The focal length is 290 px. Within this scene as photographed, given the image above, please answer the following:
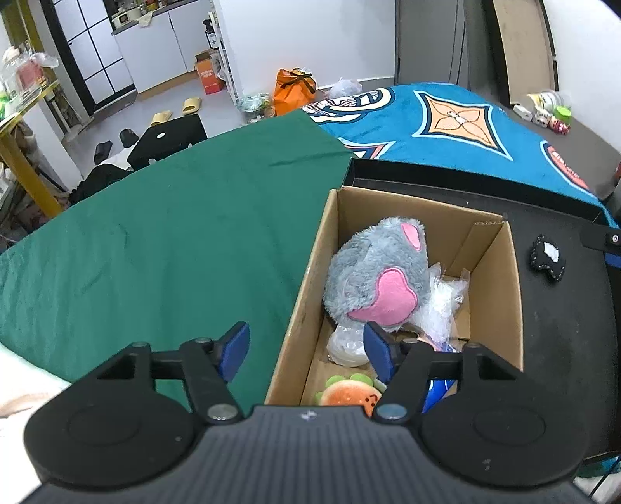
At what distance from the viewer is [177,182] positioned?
446mm

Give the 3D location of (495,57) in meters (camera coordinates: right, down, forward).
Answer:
(0.493, -0.521, 0.490)

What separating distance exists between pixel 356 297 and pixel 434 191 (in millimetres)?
232

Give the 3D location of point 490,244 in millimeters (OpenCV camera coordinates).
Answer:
(163, -12, 219)

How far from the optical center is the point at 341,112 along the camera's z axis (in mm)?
498

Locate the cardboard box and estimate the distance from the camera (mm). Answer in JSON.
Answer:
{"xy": [501, 294], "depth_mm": 185}

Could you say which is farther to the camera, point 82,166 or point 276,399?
point 82,166

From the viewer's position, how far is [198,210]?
401mm

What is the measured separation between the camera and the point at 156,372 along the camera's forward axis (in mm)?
85

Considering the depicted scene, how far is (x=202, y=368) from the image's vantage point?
0.079m

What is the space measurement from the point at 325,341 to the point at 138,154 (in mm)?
1108

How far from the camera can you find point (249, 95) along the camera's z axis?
124.2cm

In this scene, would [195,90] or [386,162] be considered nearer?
[386,162]

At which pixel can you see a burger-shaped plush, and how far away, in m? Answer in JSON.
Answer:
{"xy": [349, 391], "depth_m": 0.192}

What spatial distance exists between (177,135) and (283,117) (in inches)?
27.50

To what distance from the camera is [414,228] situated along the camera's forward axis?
0.217 m

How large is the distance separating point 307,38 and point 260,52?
242 millimetres

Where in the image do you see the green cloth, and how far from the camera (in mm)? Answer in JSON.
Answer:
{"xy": [155, 240], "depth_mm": 380}

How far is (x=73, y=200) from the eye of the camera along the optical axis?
1082 millimetres

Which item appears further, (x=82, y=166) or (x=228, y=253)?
(x=82, y=166)
